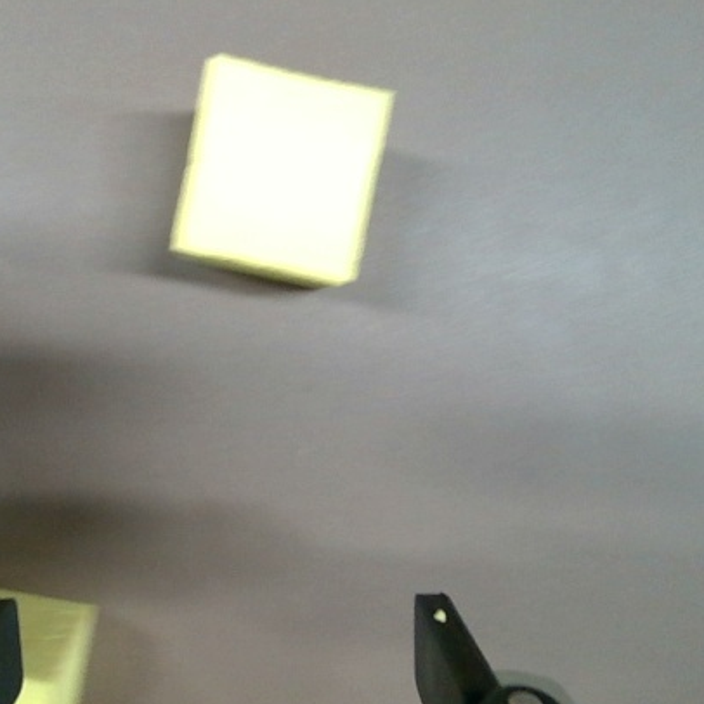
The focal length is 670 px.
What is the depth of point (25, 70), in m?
0.27
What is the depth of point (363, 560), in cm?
28.9
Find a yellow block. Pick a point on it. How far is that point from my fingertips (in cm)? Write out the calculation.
Where the fingertips would meet: at (220, 604), depth ≈ 16.4 cm
Yellow block: at (285, 156), depth ≈ 22.2 cm
Forward = object depth − fingertip depth = 22.2 − 16.4 = 5.8 cm
Right of the fingertips ≈ 1.8 cm
Down from the fingertips ≈ -12.7 cm
Total distance = √(forward² + right² + down²) = √(5.8² + 1.8² + (-12.7)²) = 14.1 cm
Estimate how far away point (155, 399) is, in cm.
27.9
